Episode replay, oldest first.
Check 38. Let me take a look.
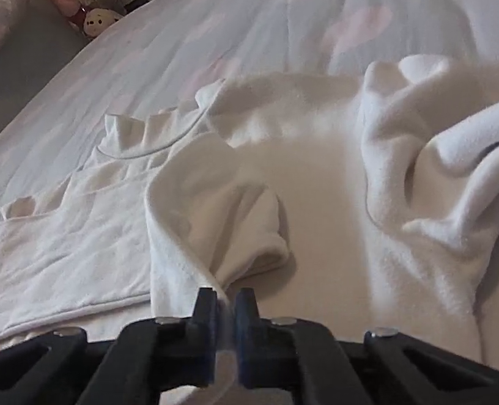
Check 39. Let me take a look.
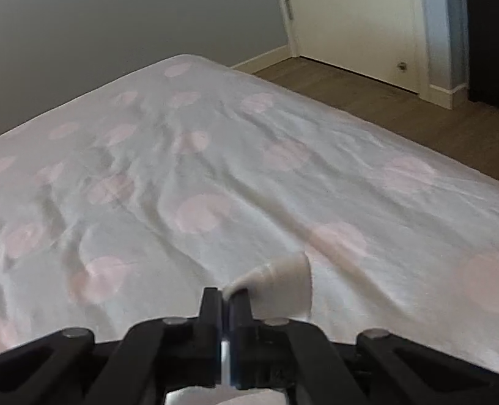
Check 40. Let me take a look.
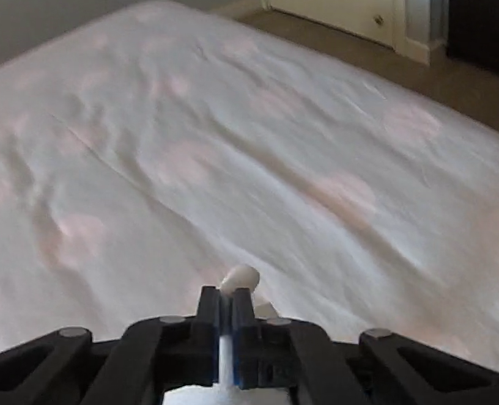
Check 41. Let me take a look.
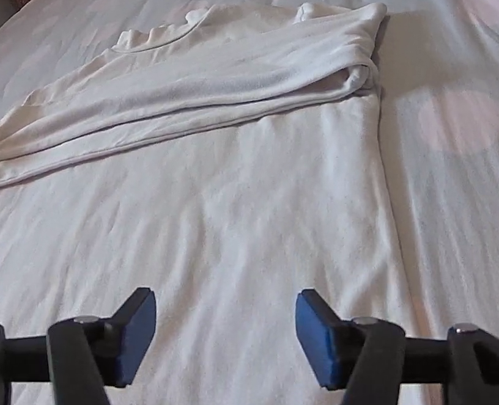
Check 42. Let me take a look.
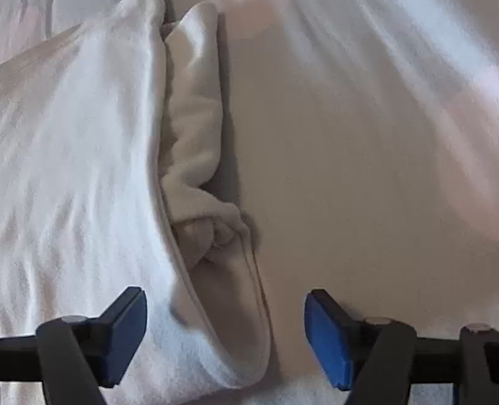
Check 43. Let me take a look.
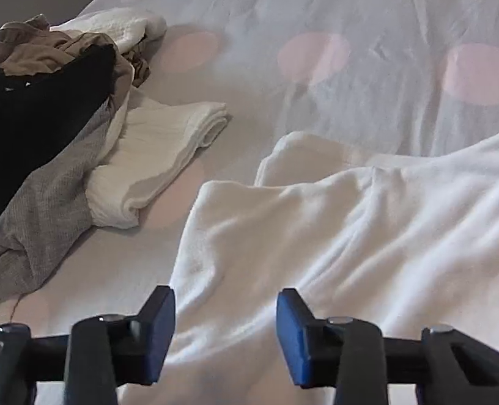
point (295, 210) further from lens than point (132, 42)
nope

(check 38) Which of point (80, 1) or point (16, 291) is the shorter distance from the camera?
point (16, 291)

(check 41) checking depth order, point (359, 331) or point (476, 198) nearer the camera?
point (359, 331)

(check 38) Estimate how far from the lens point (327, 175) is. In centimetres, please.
24.0 centimetres

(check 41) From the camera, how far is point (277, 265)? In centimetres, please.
26.6 centimetres

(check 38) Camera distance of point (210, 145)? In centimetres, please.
21.8 centimetres

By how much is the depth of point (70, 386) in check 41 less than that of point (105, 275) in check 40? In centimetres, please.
33.4 centimetres

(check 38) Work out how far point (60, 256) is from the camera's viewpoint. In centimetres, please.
32.2 centimetres

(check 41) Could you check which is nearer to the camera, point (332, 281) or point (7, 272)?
point (332, 281)

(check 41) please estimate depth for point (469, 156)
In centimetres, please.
27.4 centimetres

